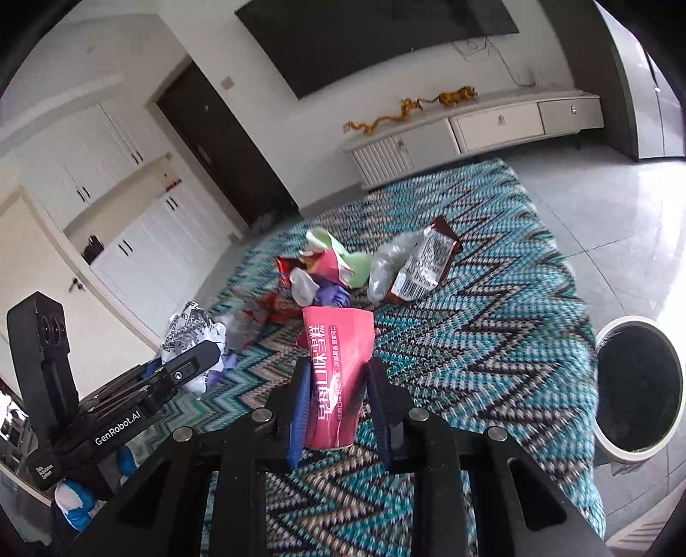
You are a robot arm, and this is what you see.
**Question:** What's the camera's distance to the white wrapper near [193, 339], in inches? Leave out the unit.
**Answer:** 7.0

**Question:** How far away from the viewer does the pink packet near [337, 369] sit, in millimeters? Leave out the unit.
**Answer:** 108

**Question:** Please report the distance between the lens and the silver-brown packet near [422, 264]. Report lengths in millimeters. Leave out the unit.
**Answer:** 247

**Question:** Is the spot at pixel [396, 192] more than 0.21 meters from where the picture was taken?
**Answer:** Yes.

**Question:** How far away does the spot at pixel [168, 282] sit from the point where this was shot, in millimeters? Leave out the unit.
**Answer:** 1985

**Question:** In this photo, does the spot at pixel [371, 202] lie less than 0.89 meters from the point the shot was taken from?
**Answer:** Yes.

